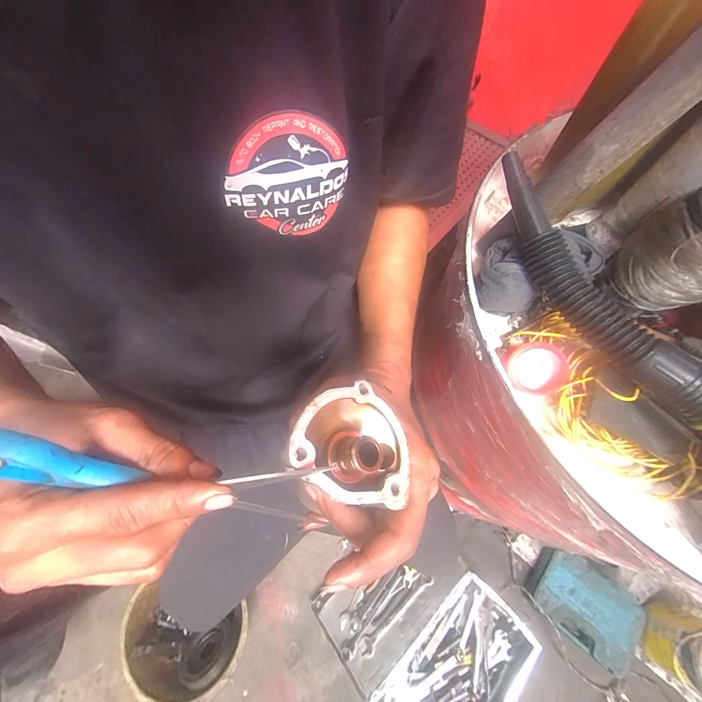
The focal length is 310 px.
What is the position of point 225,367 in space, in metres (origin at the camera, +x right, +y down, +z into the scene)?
(-0.110, 0.014, 0.277)

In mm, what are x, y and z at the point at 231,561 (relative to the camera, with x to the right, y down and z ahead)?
(-164, 291, 441)

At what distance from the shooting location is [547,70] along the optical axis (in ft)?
1.96

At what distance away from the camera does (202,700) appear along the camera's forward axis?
773 mm

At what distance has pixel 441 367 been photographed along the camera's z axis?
431 mm

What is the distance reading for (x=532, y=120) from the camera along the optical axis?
0.65 metres

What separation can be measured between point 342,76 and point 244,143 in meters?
0.06

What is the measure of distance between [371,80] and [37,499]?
0.26 m

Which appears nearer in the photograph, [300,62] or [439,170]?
[300,62]

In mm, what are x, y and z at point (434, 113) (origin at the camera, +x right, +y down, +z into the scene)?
(57, -163, 208)

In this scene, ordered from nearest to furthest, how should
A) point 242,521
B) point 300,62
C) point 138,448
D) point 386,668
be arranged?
point 300,62 → point 138,448 → point 242,521 → point 386,668

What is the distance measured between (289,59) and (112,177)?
0.357 ft

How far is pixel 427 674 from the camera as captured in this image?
850 mm

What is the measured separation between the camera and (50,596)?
0.52m

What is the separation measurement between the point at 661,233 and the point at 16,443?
424 mm

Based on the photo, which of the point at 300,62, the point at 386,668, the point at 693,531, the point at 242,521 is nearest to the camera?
the point at 300,62

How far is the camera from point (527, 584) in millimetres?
974

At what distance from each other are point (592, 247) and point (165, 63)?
0.35 metres

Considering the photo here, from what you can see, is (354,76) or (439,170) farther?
(439,170)

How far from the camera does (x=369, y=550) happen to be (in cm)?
16.2

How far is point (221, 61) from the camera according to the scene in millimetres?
140

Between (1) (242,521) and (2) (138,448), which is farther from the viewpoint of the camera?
(1) (242,521)

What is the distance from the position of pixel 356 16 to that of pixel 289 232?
0.12 meters
